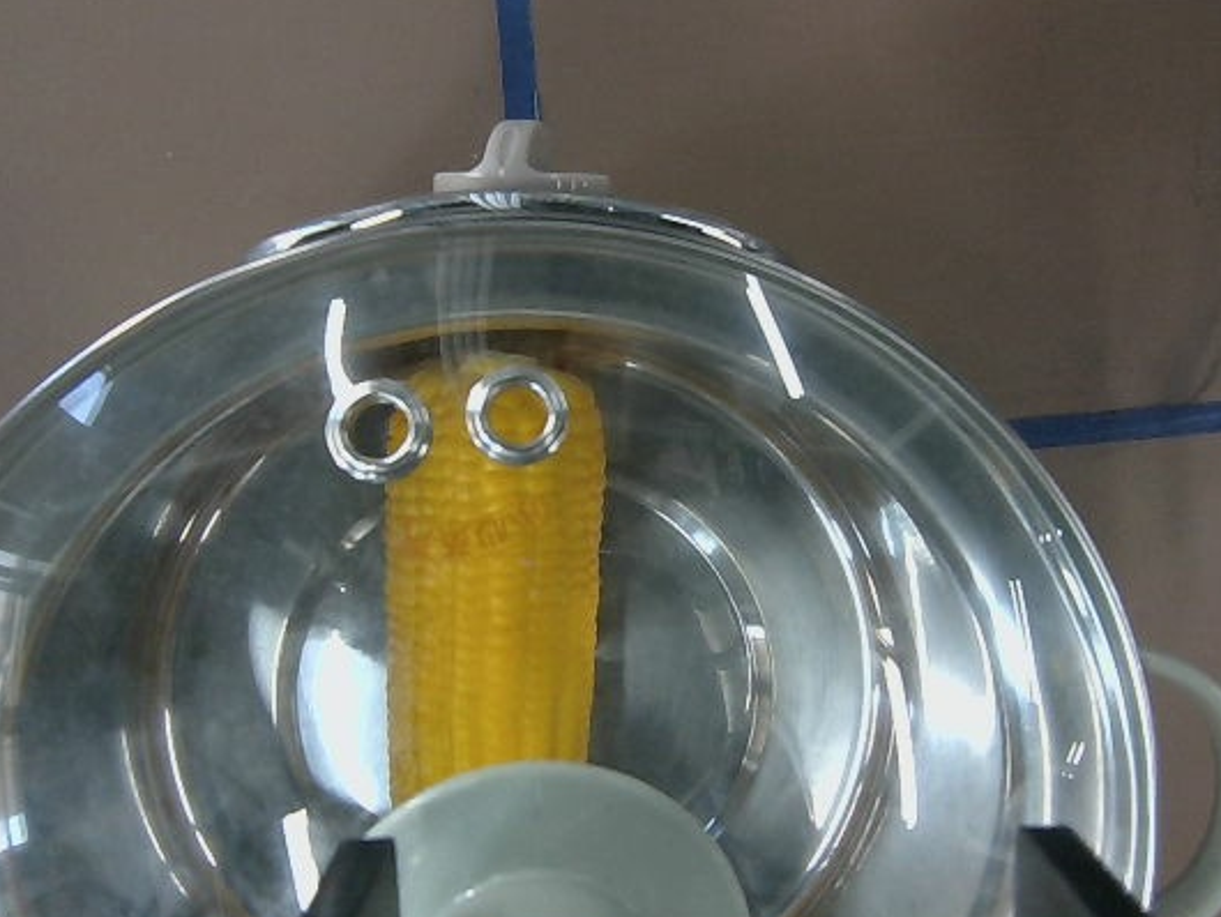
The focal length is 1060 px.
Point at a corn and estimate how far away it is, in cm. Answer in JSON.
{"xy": [491, 544], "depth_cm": 23.5}
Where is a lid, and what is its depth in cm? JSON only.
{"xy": [482, 478], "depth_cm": 23.1}
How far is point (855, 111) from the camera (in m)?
0.317
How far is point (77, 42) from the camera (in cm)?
30.0
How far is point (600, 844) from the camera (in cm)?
16.3
